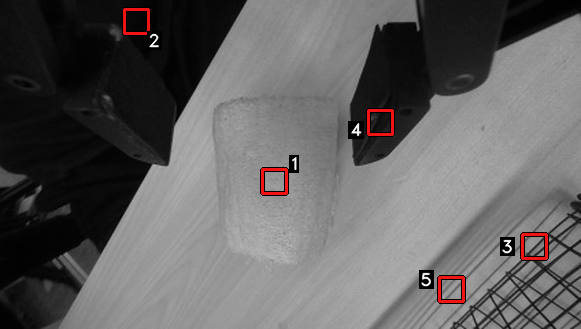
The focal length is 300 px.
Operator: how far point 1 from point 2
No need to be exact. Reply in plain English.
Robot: As the crow flies, point 1 to point 2 is 23 cm.
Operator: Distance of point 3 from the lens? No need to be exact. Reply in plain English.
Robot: Point 3 appears at a camera distance of 15 cm.
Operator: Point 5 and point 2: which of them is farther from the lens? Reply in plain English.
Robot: Depth comparison of point 5 and point 2: the farther is point 2.
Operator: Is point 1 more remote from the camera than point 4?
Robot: Yes
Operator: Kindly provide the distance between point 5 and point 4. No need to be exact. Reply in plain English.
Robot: The straight-line distance between point 5 and point 4 is 14 cm.
